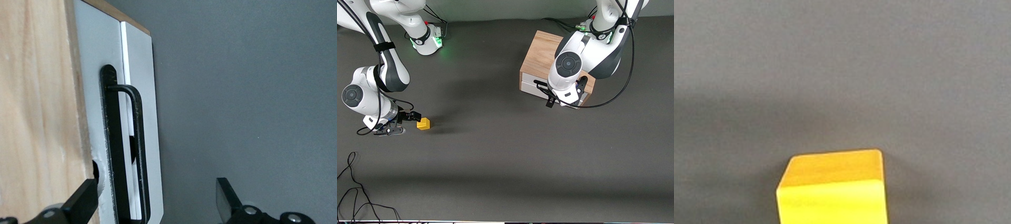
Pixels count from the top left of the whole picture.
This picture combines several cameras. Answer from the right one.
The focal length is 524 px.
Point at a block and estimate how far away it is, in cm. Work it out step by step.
Pixel: (836, 216)
Opposite edges: (779, 221), (887, 212)
Apparent size = sqrt((887 - 779)^2 + (221 - 212)^2) = 108 px
Actual size: about 5.0 cm
Distance from the camera = focal length * actual size / apparent size = 524 * 5.0 / 108 = 24.3 cm
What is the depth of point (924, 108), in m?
0.28
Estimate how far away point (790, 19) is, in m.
0.27
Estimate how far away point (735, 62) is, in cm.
27.8
